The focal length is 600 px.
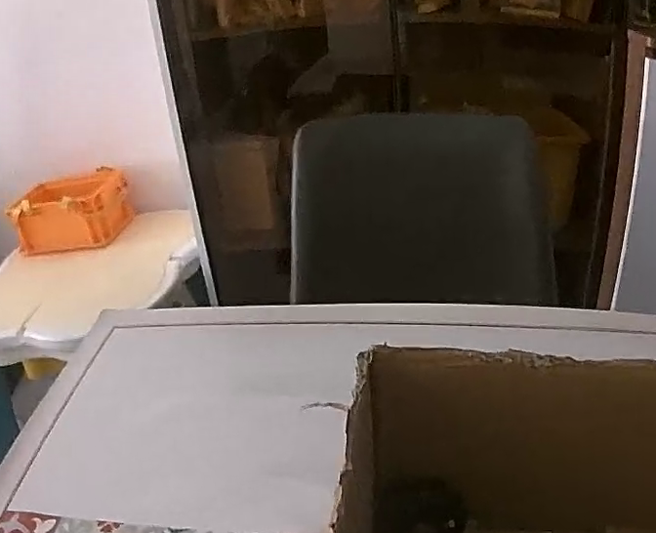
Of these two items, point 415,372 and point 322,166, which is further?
point 322,166

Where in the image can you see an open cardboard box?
(552,370)

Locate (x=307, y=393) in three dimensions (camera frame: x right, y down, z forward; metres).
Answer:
(-0.018, 0.112, 0.518)

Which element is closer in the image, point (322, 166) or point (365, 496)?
point (365, 496)

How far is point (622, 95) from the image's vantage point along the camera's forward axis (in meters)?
0.979

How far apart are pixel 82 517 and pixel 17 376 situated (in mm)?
1098

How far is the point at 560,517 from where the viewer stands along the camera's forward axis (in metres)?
0.347

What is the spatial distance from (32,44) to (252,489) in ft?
4.882

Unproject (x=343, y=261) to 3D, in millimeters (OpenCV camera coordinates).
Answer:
(23, -8, 913)

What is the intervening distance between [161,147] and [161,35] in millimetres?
516

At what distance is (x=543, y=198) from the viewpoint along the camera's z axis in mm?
880

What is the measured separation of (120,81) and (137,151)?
0.203 metres

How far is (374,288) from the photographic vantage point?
0.915m

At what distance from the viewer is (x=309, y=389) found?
1.710 feet

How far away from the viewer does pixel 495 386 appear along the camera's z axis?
30.4 cm

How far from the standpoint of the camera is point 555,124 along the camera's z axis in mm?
1131

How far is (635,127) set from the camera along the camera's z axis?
0.931 m

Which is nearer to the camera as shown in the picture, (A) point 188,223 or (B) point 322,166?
(B) point 322,166
